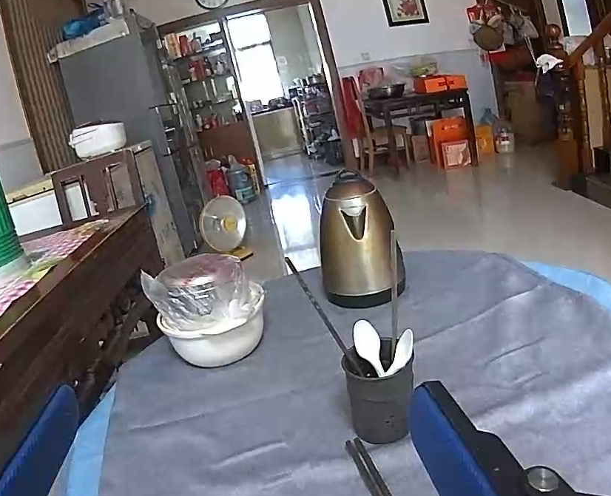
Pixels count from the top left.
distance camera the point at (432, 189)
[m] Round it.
The depth is 3.7 m.
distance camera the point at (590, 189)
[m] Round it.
The depth is 2.7 m.
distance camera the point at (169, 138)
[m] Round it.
The depth is 3.1 m.
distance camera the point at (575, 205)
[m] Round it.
The depth is 2.7 m.
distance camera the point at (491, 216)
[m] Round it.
The depth is 2.8 m.
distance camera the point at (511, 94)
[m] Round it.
The depth is 4.6 m.
